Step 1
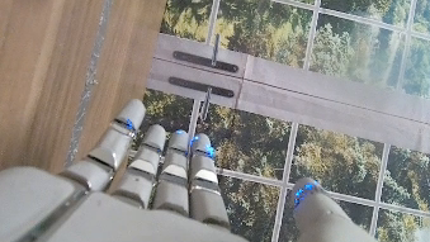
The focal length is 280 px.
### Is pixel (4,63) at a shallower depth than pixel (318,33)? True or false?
True.

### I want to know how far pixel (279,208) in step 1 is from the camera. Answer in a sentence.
Pixel (279,208) in step 1 lies at roughly 0.54 meters from the camera.

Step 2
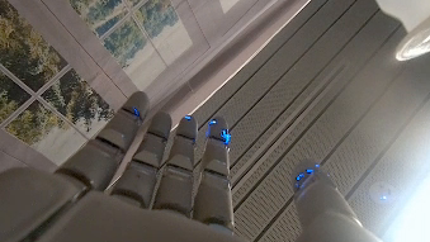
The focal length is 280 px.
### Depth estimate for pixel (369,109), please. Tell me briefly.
The range from the camera to pixel (369,109) is 1.57 meters.

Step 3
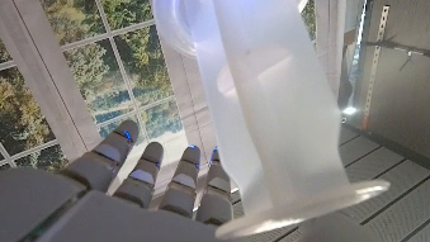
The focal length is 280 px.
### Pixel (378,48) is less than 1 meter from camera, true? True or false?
False.

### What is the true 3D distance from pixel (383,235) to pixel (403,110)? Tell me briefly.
Going straight from pixel (383,235) to pixel (403,110) covers 0.90 meters.

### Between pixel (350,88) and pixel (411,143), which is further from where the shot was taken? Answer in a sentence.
Out of pixel (411,143) and pixel (350,88), the one further from the camera is pixel (350,88).

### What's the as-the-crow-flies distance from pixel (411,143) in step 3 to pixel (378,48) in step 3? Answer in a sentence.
In the real scene, pixel (411,143) in step 3 and pixel (378,48) in step 3 are separated by 0.67 meters, point to point.

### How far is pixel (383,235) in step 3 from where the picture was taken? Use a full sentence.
The camera's distance to pixel (383,235) in step 3 comes out to 1.54 meters.

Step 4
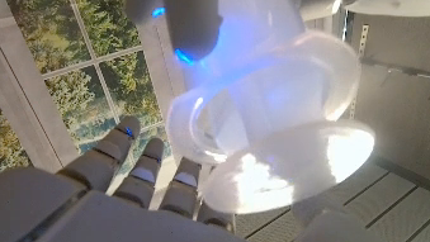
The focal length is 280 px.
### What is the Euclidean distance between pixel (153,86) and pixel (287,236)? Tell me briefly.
The Euclidean distance from pixel (153,86) to pixel (287,236) measures 1.30 meters.

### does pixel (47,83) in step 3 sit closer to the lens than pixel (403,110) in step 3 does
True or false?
True.

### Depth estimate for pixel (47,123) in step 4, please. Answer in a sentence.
From the lens, pixel (47,123) in step 4 is about 0.67 meters away.

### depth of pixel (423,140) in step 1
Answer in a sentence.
Pixel (423,140) in step 1 lies at roughly 0.57 meters from the camera.

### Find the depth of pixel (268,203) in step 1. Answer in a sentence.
Relative to the camera, pixel (268,203) in step 1 sits at a depth of 0.54 meters.

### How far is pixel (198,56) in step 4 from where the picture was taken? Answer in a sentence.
Along the camera's viewing axis, pixel (198,56) in step 4 is 0.08 meters out.

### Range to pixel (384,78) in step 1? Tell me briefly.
Pixel (384,78) in step 1 is at a depth of 0.57 meters.

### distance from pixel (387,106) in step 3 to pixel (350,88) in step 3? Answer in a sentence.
The direct distance between pixel (387,106) in step 3 and pixel (350,88) in step 3 works out to 0.34 meters.

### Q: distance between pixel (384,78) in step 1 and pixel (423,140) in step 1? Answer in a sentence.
The distance from pixel (384,78) in step 1 to pixel (423,140) in step 1 is 0.14 meters.

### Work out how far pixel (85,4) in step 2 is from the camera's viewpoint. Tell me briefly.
Pixel (85,4) in step 2 sits 0.74 meters from the camera.

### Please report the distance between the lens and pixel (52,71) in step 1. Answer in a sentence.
The camera is separated from pixel (52,71) in step 1 by 0.21 meters.

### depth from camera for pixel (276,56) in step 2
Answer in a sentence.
Along the camera's viewing axis, pixel (276,56) in step 2 is 2.05 meters out.

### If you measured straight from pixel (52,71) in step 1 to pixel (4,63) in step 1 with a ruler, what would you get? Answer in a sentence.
distance from pixel (52,71) in step 1 to pixel (4,63) in step 1 is roughly 0.05 meters

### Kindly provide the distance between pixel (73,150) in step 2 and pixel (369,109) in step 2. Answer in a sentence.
The straight-line distance between pixel (73,150) in step 2 and pixel (369,109) in step 2 is 1.48 meters.

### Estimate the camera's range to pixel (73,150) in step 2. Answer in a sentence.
Seen from the camera, pixel (73,150) in step 2 lies at a depth of 0.88 meters.

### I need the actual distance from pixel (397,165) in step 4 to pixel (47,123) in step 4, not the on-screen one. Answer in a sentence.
The distance from pixel (397,165) in step 4 to pixel (47,123) in step 4 is 2.23 meters.

